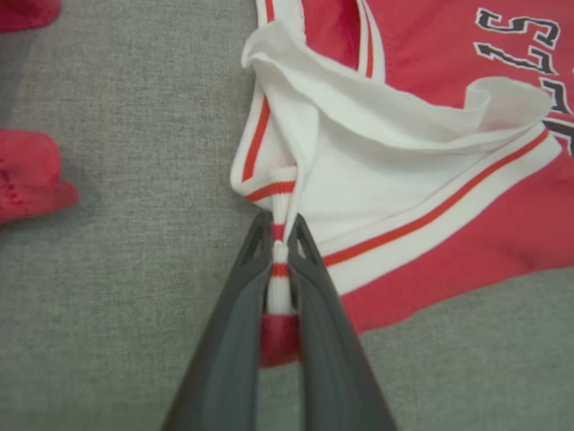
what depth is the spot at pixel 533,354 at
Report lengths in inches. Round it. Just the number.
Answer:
5
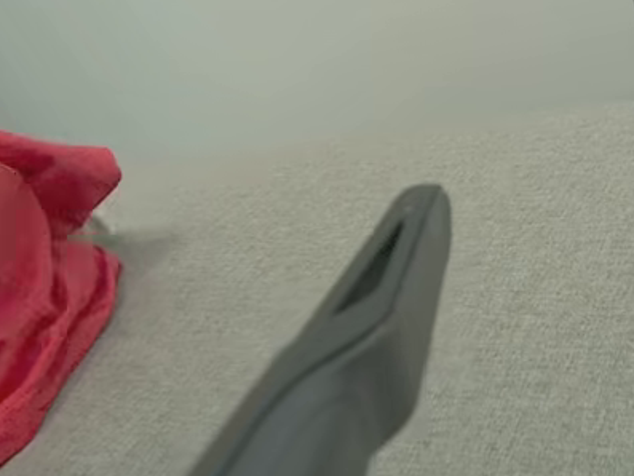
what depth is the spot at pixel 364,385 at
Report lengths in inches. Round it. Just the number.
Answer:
3
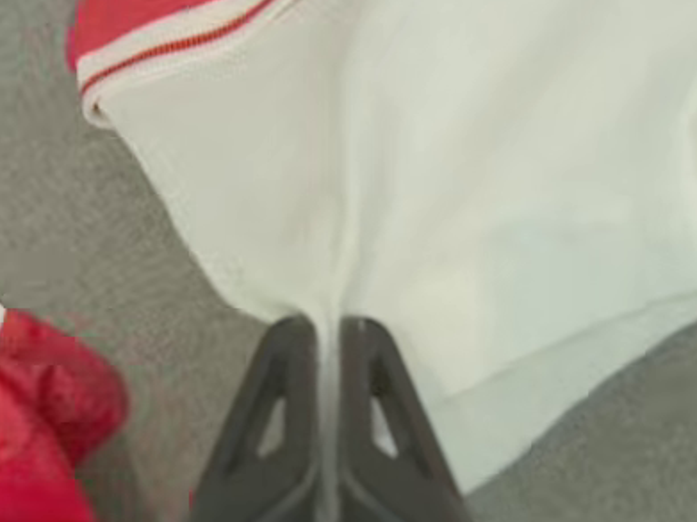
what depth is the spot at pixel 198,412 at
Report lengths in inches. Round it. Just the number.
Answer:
9
